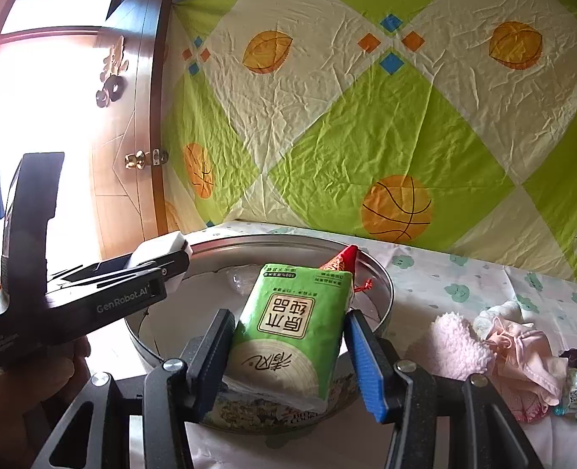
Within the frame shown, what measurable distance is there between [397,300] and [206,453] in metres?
0.283

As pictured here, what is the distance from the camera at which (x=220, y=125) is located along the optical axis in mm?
633

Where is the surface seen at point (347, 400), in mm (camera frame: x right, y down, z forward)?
(44, 122, 159)

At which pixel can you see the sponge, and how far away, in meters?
(163,247), 0.203 meters

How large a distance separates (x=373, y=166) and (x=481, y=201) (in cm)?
22.5

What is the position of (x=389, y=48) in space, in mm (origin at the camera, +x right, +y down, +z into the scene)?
(194, -364, 378)

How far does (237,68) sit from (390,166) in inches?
17.92

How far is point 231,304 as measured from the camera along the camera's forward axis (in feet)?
0.981

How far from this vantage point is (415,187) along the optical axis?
0.442m

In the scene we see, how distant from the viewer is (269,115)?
1.820ft

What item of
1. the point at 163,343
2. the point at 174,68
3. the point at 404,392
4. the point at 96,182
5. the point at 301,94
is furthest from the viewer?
the point at 96,182

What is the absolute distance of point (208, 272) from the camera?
0.357m

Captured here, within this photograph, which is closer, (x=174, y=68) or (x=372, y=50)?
(x=372, y=50)

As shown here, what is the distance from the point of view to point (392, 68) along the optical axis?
390 mm

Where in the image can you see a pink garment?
[521,352]

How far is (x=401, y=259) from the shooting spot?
1.473 ft

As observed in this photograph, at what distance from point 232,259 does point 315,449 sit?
0.284 meters

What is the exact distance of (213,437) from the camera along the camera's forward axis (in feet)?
0.438

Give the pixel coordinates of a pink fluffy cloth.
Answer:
(456, 348)

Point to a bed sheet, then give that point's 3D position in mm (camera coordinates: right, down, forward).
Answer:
[474,291], at (289, 84, 317)

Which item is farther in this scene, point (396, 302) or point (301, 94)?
point (301, 94)
